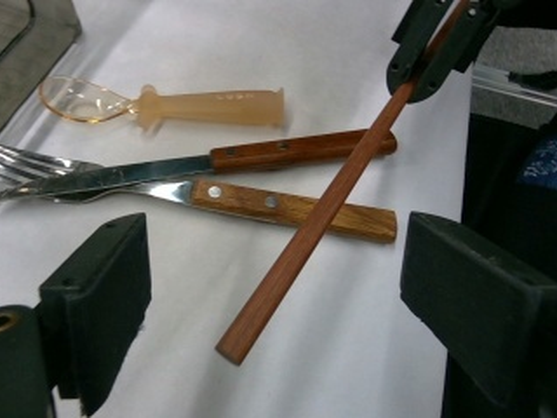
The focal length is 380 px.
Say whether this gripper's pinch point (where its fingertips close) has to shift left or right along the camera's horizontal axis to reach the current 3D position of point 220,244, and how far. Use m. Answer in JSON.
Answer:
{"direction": "left", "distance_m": 0.028}

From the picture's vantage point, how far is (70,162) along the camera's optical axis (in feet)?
0.61

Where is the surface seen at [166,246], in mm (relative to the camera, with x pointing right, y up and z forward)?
(-53, -18, 175)

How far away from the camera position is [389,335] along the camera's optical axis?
17.0 cm

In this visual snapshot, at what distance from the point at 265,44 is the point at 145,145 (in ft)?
0.34

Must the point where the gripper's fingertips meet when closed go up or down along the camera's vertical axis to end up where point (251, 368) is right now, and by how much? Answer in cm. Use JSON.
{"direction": "down", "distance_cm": 5.9}

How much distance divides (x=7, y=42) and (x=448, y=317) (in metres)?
0.22

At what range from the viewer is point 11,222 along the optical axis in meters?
0.17

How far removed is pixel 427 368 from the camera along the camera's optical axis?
0.17 meters

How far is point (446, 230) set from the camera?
0.09 metres

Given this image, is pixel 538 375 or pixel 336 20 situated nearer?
pixel 538 375

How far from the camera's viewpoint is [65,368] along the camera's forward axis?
6.4 cm

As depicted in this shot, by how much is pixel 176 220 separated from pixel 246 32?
0.14m

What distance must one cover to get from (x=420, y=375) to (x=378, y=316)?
0.03 m

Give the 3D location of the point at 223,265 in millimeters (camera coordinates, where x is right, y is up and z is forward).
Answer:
(-26, -26, 175)

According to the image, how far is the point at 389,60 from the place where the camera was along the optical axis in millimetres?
249

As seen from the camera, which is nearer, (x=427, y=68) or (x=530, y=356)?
(x=530, y=356)

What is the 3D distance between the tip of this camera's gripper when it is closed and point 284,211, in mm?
65

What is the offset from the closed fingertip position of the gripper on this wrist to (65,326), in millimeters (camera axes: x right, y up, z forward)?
(-36, -13, -52)

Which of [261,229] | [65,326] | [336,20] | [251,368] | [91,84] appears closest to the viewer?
[65,326]

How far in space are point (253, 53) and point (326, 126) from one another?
7.0 cm

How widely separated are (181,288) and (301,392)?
67mm

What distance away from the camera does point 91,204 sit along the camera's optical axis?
0.18 meters

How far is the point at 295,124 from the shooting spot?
217 millimetres

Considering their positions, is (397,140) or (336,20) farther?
(336,20)

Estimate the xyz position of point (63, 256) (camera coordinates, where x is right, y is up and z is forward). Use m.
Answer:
(-0.100, -0.022, 0.167)

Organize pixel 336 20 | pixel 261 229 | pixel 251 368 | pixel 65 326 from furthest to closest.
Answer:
pixel 336 20 → pixel 261 229 → pixel 251 368 → pixel 65 326
